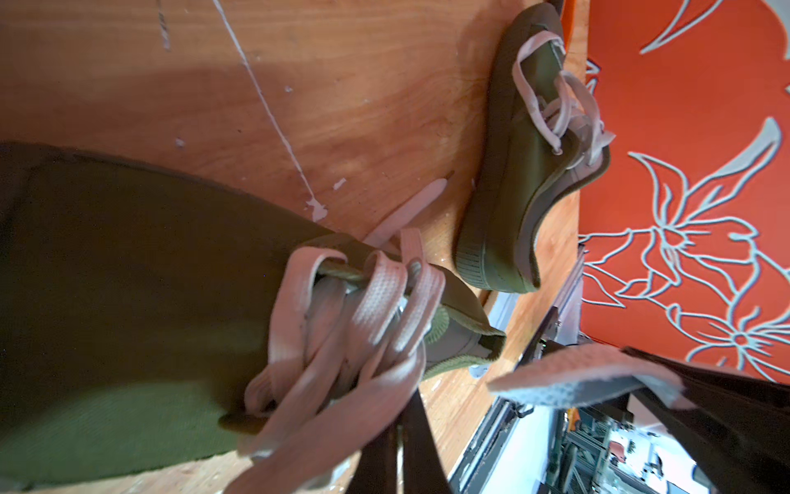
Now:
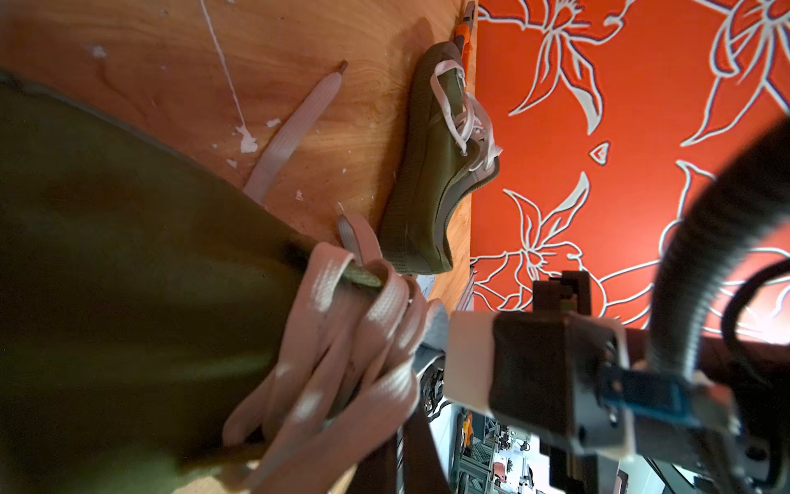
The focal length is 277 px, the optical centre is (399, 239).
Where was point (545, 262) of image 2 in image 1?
[691, 243]
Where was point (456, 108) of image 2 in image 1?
[549, 93]
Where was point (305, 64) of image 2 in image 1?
[365, 113]
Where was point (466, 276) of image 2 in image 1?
[572, 260]
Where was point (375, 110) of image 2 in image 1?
[446, 123]
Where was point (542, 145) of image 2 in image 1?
[695, 88]
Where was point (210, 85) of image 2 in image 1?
[281, 175]
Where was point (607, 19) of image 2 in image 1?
out of view
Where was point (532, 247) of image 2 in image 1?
[671, 224]
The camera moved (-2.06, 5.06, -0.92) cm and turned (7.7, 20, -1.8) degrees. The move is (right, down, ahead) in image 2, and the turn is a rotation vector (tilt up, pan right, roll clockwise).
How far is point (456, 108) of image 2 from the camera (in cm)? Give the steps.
In image 1: (549, 93)
Lens distortion: small, but non-square pixels can throw off triangulation
Depth ≈ 28.5 cm
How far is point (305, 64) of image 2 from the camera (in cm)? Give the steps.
In image 1: (365, 113)
Lens distortion: small, but non-square pixels can throw off triangulation
Depth ≈ 17.6 cm
